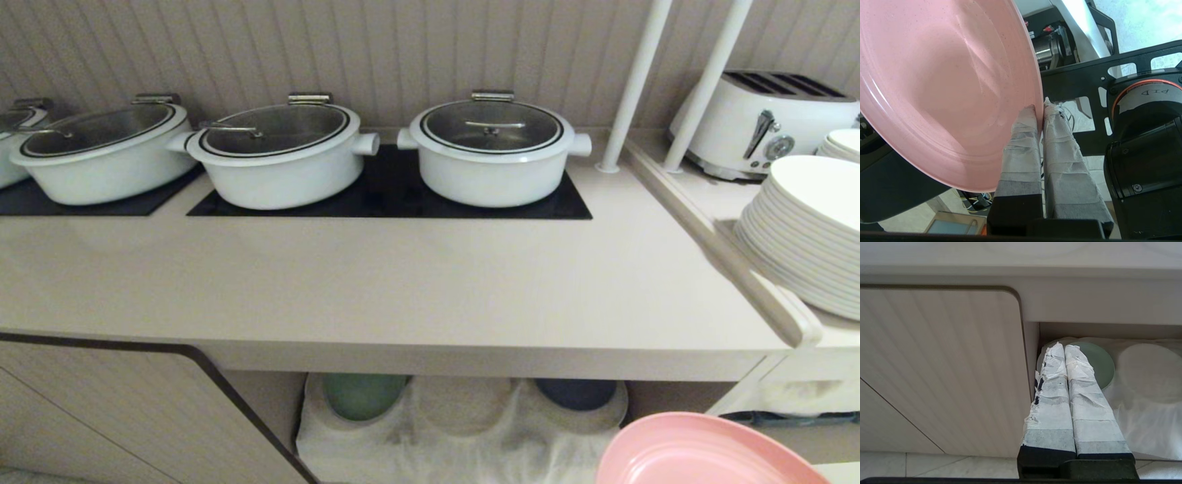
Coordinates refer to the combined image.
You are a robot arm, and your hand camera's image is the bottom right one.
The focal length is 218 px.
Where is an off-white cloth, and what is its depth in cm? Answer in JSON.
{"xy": [1166, 410], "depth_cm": 61.3}
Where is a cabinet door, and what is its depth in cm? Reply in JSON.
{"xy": [925, 369], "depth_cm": 45.2}
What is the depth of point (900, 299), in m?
0.320
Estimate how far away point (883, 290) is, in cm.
30.9
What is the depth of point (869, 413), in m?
0.638
